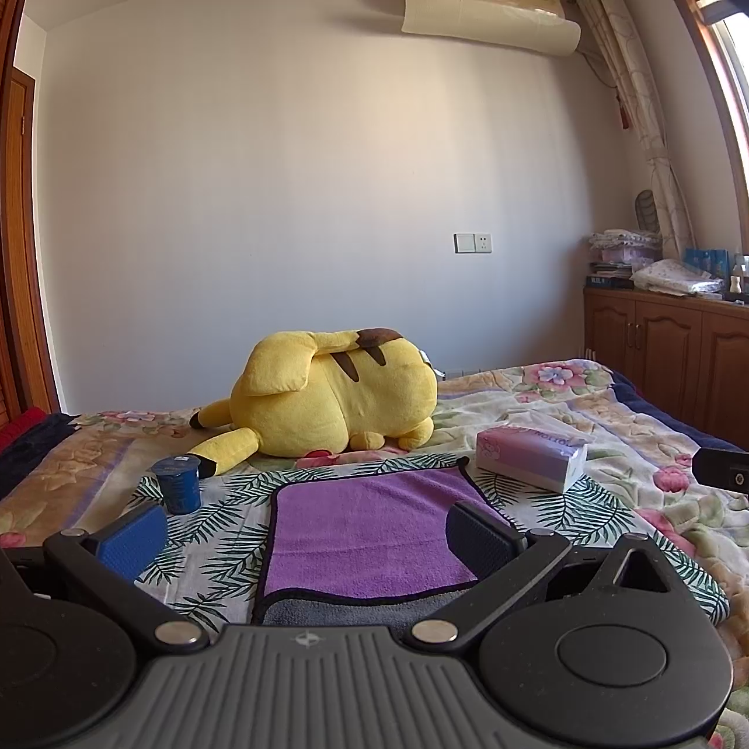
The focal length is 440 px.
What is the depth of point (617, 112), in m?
1.385
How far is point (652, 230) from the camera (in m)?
1.419
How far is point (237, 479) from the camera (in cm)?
64.9
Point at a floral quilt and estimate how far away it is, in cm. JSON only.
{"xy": [637, 483], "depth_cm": 50.8}
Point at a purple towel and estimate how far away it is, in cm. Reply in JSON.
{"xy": [358, 536], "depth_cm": 46.6}
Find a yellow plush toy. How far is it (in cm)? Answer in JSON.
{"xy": [310, 391], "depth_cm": 73.5}
